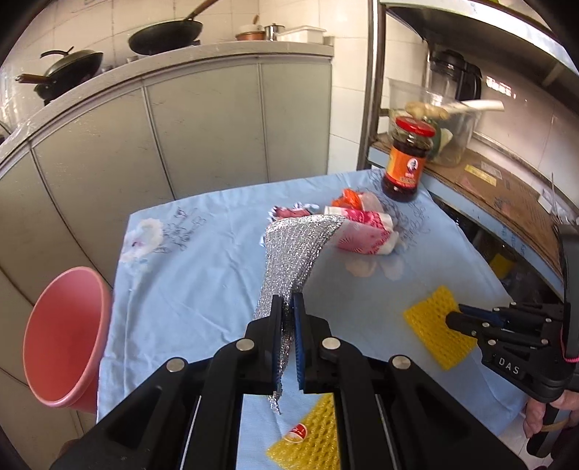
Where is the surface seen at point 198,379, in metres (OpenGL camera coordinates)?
(-0.033, -0.051, -0.064)

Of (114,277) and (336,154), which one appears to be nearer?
(114,277)

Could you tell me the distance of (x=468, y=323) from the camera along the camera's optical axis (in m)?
0.140

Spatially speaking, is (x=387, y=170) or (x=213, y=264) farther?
(x=387, y=170)

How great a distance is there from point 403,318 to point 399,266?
70mm

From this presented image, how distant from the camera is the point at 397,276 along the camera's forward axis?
0.787ft

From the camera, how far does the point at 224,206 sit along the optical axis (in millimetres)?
329

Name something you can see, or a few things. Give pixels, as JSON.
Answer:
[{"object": "pink bin", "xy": [66, 337]}, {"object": "silver mesh scouring cloth", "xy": [297, 249]}]

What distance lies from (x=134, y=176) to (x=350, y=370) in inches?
29.43

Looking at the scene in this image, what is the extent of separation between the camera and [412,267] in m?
0.249

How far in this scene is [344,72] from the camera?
77.5 cm

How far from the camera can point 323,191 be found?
1.161ft

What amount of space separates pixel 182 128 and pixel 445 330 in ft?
2.549

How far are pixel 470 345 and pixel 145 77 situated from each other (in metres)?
0.853

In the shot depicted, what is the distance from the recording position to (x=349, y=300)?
0.723ft

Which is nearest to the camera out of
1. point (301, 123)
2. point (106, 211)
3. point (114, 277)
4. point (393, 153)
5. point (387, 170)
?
point (393, 153)

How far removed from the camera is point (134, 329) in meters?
0.185

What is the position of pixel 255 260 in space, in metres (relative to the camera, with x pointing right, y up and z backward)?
(-0.040, -0.030, -0.260)
